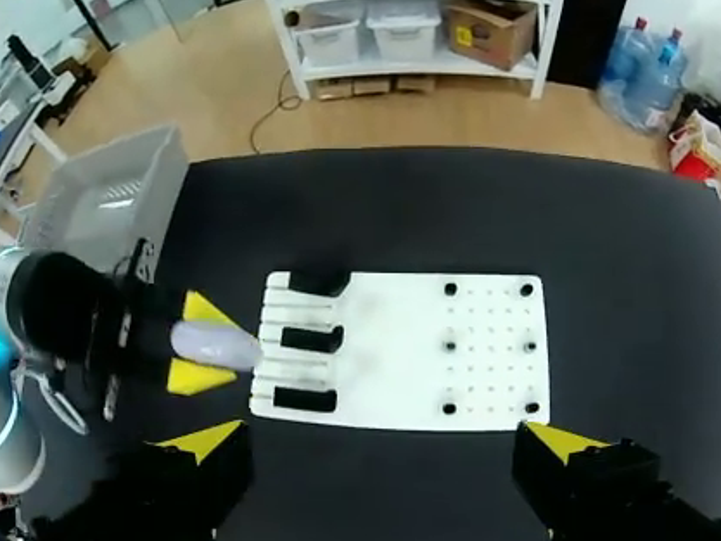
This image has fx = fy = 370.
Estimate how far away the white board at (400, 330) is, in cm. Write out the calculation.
Physical span ~ 15.6 cm
Endpoints: (399, 430), (402, 274)
Span in the image = sqrt((402 - 399)**2 + (430 - 274)**2) = 156 px
Depth = focal length * physical span / span in the image = 370 * 15.6 / 156 = 37.0 cm
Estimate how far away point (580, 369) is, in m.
0.33
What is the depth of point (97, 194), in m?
0.49
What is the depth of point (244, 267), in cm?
40.7
